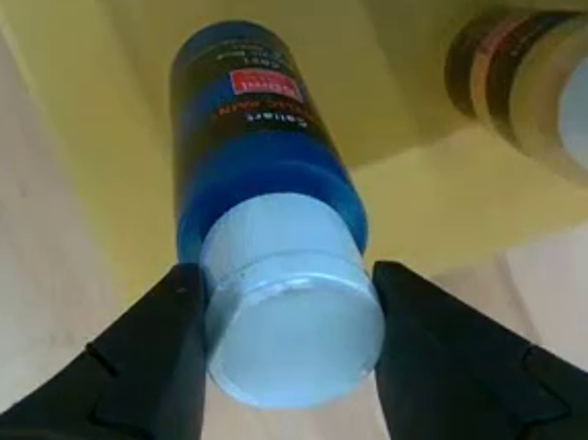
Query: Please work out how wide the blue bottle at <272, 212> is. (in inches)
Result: around 1.3 in
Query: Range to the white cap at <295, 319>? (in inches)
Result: around 3.7 in
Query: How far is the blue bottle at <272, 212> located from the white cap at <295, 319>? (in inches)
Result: around 0.7 in
